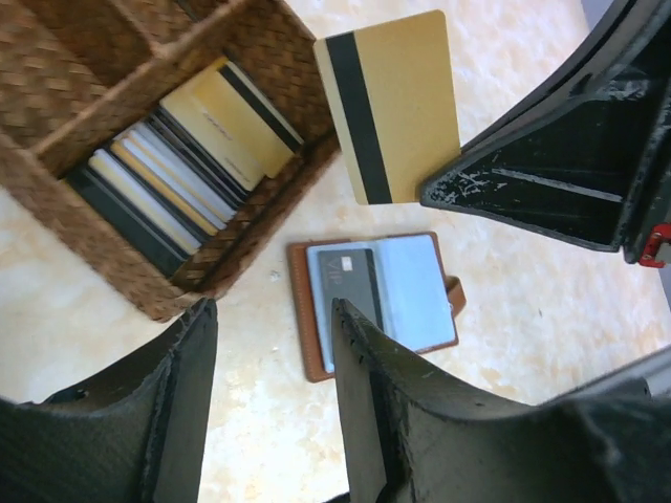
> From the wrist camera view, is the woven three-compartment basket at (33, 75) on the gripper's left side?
yes
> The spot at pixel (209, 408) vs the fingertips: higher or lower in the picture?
lower
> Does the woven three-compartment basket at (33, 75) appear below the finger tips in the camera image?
no
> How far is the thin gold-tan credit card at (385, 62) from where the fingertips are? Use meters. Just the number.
0.111
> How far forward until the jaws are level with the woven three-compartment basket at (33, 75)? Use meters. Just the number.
0.183
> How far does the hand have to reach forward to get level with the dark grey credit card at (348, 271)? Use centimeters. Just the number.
13.5
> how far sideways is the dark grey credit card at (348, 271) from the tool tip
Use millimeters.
right 58
